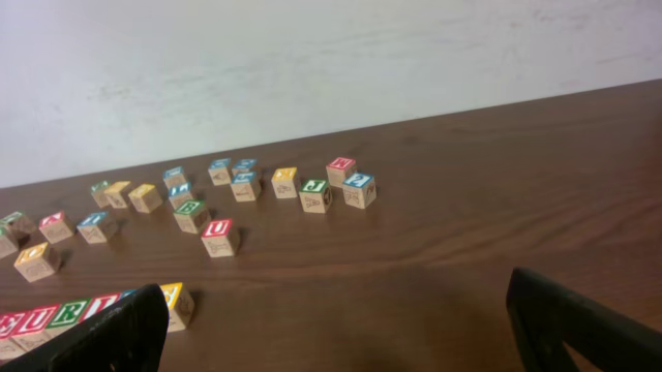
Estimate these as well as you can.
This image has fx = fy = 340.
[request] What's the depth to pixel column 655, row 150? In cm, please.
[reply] 39.8
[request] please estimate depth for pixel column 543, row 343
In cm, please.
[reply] 8.1
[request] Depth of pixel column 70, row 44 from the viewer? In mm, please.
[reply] 547
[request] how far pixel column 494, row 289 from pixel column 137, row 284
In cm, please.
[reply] 36.0
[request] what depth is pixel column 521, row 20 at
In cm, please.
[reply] 51.9
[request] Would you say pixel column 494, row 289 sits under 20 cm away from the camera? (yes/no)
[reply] no
